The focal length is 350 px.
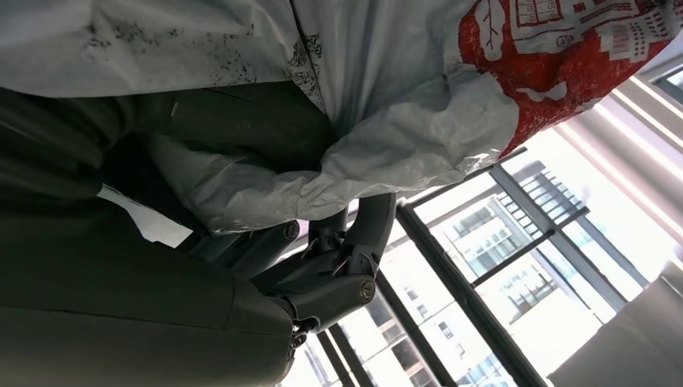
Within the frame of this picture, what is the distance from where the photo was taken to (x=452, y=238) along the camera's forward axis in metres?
3.794

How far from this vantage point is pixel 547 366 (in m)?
3.137

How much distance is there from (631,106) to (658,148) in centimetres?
48.1

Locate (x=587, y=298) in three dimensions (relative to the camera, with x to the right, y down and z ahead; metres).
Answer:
(2.580, 1.054, 3.598)

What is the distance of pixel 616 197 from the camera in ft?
11.626

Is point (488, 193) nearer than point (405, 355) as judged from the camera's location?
No

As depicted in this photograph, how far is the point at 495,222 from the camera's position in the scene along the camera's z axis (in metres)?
3.993

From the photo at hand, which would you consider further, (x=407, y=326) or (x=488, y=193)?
(x=488, y=193)

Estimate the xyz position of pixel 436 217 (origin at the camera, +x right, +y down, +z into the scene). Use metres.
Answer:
(1.047, 0.212, 3.832)

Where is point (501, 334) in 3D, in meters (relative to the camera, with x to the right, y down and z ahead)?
(1.405, 1.201, 3.023)

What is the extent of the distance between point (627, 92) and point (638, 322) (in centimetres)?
223.5

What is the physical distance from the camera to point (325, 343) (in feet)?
9.438

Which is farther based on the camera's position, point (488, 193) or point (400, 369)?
point (488, 193)

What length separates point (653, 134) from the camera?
10.818 feet

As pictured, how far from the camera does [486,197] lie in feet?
13.706

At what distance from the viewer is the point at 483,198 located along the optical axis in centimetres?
416.1

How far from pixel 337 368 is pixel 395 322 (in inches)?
26.60

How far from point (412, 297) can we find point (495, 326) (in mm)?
755

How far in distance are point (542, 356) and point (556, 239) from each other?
4.494 ft

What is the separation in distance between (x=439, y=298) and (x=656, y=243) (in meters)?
2.236

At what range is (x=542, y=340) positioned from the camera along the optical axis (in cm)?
328.4
